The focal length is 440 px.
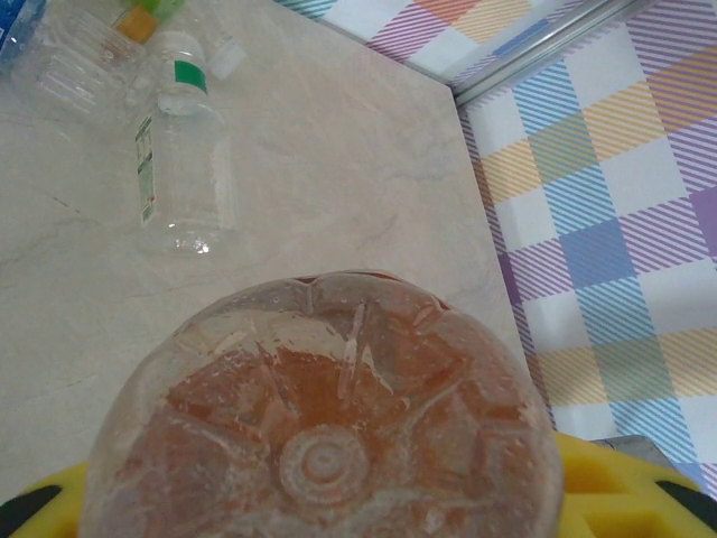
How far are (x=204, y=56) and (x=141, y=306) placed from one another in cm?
19.9

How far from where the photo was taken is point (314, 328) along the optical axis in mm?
67

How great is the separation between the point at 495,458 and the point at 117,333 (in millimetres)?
282

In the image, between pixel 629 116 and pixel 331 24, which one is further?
pixel 629 116

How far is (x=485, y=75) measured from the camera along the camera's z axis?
2.417ft

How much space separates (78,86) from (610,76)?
2.232 feet

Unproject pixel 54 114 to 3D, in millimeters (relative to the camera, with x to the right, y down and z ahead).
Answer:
(-199, -104, 290)

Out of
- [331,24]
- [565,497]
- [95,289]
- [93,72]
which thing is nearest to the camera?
[565,497]

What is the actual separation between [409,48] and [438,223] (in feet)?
0.864

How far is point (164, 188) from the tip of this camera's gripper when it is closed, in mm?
239

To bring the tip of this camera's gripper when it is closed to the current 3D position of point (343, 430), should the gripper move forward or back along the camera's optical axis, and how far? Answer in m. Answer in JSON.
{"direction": "back", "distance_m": 0.033}

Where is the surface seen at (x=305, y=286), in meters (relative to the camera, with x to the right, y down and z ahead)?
(-0.008, 0.003, 0.072)

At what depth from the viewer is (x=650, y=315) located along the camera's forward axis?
61.9 centimetres

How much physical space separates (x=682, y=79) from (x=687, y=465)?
0.524 m

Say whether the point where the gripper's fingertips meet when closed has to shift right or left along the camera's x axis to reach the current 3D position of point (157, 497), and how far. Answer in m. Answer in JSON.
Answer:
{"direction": "left", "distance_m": 0.025}

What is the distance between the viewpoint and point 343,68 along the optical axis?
539 millimetres

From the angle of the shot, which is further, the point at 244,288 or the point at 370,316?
the point at 244,288

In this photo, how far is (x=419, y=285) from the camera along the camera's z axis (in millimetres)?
529

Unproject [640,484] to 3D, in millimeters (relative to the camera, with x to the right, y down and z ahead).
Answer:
(40, 30, 61)

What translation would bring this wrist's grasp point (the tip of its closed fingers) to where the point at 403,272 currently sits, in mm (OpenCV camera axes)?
(59, -32, 421)

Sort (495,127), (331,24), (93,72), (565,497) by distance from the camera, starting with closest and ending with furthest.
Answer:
1. (565,497)
2. (93,72)
3. (331,24)
4. (495,127)

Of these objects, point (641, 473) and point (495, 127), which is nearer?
point (641, 473)

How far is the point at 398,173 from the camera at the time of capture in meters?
0.562

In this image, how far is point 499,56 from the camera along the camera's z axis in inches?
27.95

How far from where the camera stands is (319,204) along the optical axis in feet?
1.461

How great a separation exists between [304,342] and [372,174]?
474mm

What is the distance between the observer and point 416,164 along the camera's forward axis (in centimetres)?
59.8
